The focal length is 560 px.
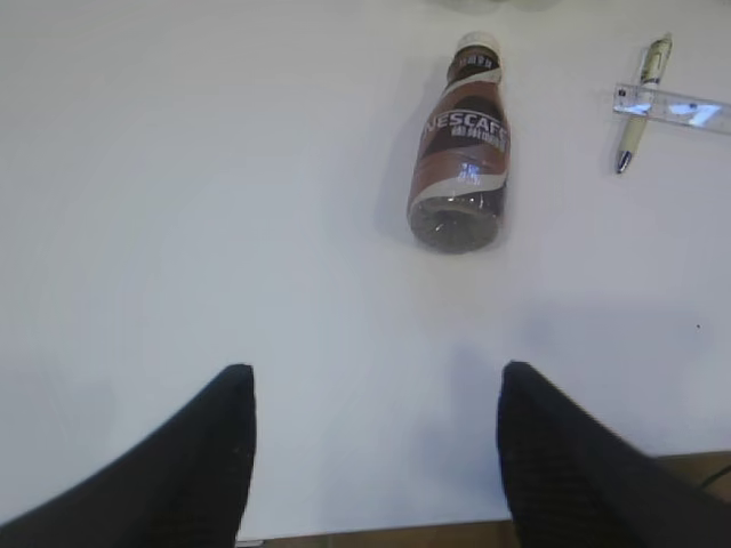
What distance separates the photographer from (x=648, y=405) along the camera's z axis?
0.316 metres

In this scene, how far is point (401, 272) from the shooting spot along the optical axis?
0.354 metres

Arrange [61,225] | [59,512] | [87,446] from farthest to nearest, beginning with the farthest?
1. [61,225]
2. [87,446]
3. [59,512]

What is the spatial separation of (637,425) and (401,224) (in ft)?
0.589

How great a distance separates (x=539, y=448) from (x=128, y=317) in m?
0.301

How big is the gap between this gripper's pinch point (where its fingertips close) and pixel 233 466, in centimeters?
3.2

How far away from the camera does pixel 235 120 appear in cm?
41.3

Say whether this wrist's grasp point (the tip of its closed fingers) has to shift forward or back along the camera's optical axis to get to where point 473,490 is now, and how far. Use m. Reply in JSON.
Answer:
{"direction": "forward", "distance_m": 0.176}

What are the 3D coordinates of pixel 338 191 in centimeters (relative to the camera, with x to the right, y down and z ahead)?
(-1.9, -4.4, 38.4)

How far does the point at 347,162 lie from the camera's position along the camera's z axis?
39.5 cm

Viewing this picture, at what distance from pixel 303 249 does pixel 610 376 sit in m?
0.198

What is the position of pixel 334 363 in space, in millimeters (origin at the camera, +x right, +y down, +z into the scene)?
(-19, 63, 328)

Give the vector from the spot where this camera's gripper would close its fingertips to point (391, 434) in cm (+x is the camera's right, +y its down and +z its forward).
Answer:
(1.1, 6.7, 18.9)

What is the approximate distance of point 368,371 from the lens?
0.325 metres

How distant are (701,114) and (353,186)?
0.257 meters

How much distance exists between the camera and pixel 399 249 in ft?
1.188

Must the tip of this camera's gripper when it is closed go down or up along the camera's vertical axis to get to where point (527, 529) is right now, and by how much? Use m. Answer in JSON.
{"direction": "down", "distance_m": 0.018}

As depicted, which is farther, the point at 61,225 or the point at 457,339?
the point at 61,225

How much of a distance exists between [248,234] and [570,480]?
0.308 metres

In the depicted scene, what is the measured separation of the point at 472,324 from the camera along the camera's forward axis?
0.338 metres

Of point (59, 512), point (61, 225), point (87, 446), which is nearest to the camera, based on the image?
point (59, 512)

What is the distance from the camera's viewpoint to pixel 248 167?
39.3 centimetres

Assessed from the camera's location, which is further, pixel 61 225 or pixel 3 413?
pixel 61 225

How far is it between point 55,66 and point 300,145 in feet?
0.690

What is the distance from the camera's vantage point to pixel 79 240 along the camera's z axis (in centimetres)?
36.8

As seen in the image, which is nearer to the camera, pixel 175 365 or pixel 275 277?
pixel 175 365

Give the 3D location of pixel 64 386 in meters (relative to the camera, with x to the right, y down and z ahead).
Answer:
(-0.172, 0.075, 0.324)
